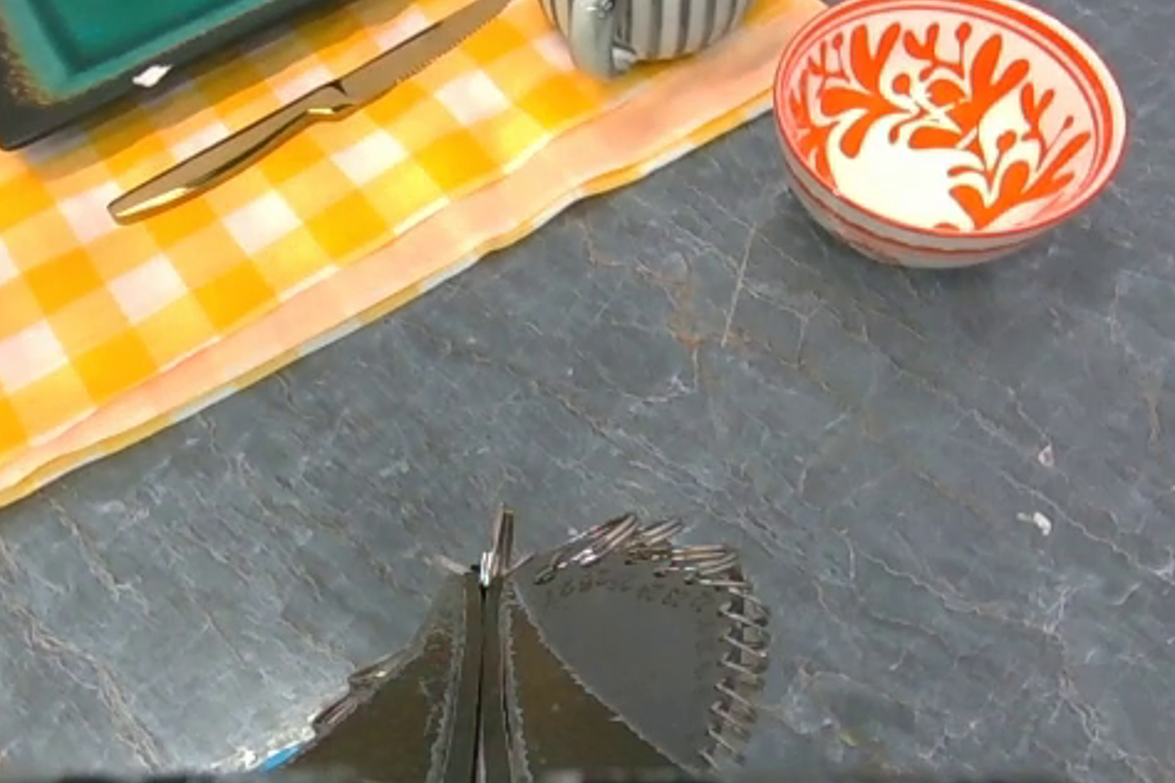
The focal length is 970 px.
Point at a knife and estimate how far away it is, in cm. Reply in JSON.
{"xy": [335, 100], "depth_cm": 41.6}
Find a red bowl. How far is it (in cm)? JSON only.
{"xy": [945, 117], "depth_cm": 36.8}
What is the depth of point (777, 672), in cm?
30.5
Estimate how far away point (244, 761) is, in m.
0.304
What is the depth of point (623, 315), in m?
0.365
